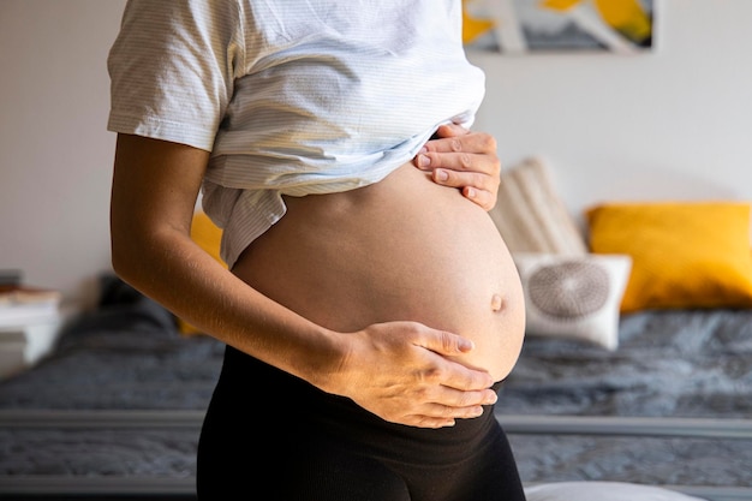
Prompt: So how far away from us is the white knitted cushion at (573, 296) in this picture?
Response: Approximately 3.98 meters

